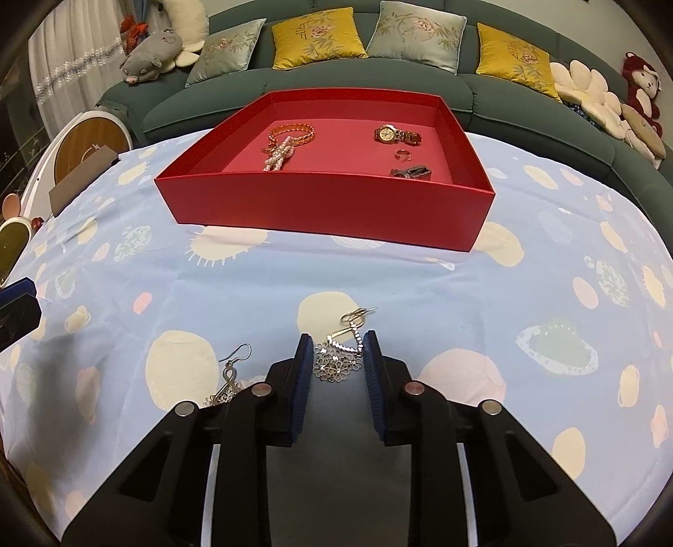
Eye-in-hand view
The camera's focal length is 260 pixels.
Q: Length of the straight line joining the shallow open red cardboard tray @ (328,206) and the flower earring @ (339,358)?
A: 8.7 cm
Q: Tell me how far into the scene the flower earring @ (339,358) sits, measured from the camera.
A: 12.1 cm
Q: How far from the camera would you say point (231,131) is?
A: 24.1 cm
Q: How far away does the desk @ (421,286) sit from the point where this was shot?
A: 14.2 cm
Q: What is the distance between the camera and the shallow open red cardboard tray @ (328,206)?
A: 15.2 cm
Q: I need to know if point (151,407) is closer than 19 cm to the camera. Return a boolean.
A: true
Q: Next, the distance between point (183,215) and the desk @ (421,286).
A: 19.0 cm
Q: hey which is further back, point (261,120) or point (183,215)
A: point (261,120)
